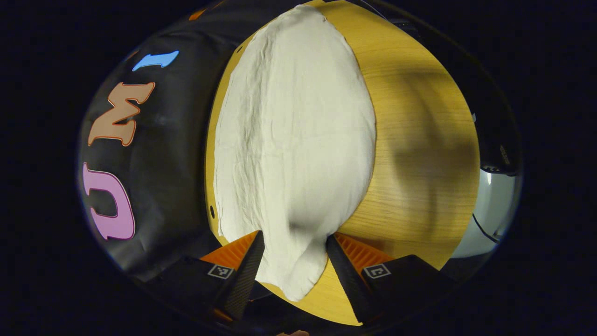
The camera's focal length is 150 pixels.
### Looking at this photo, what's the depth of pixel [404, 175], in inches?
Looks like 3.5in.

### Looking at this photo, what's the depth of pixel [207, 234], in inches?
Looks like 19.5in.

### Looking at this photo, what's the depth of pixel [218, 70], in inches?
Looks like 18.4in.

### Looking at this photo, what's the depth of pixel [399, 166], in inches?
Looks like 3.6in.

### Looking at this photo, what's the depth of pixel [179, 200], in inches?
Looks like 16.2in.

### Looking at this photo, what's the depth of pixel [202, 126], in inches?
Looks like 19.6in.

